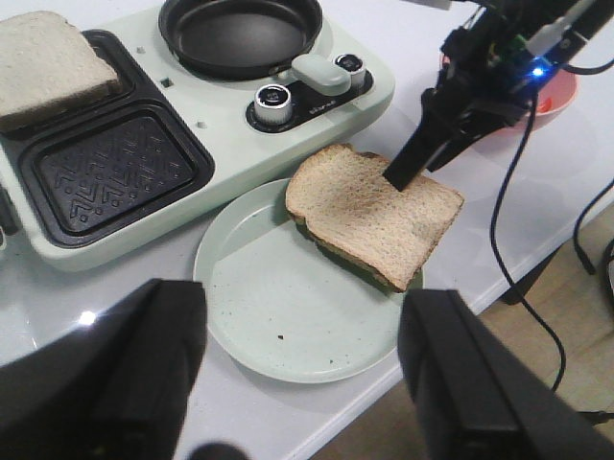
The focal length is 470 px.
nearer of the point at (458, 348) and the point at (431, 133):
point at (458, 348)
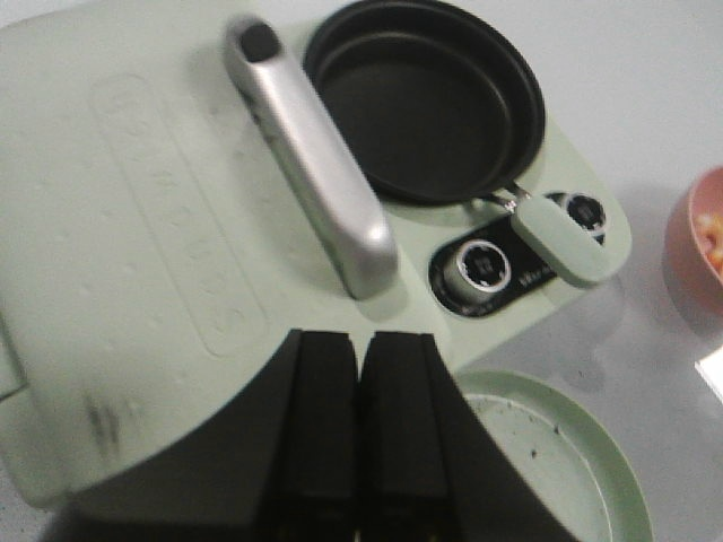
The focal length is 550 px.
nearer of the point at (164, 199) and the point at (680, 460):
point at (164, 199)
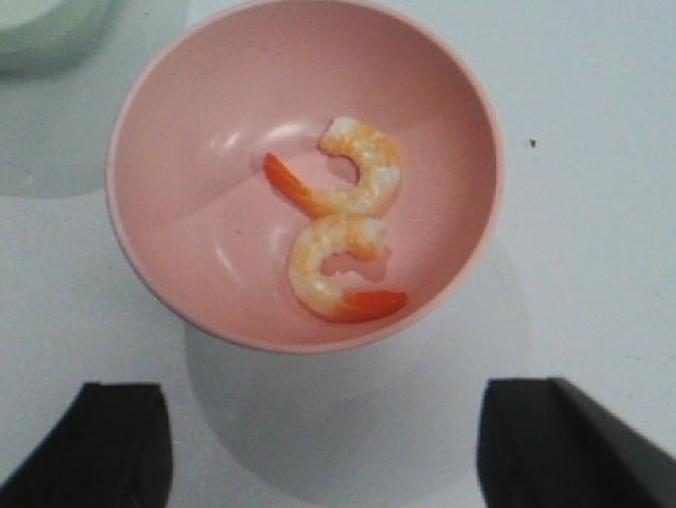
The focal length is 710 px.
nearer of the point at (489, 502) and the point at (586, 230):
point at (489, 502)
